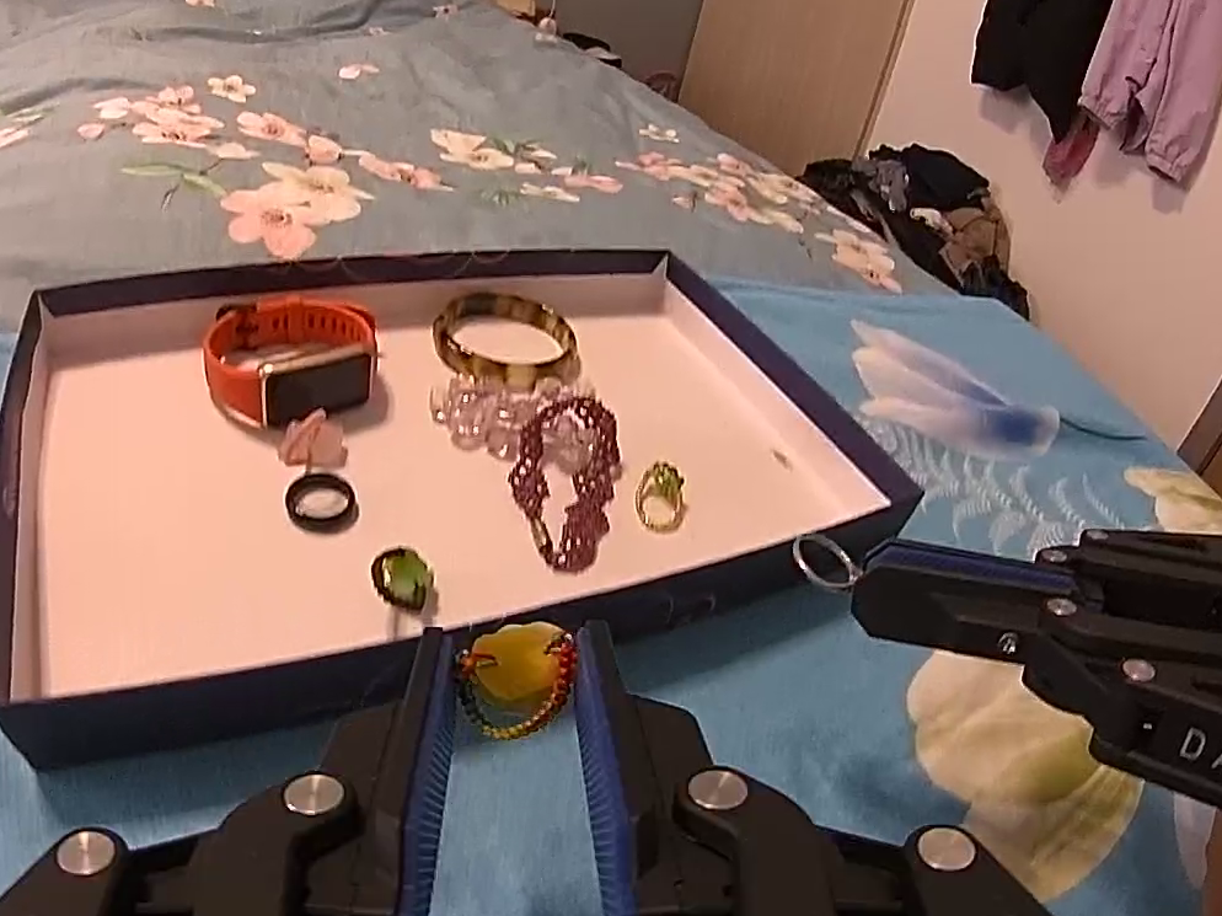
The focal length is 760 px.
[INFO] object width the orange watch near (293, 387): 6.2 cm
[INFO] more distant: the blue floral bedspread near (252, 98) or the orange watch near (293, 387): the blue floral bedspread
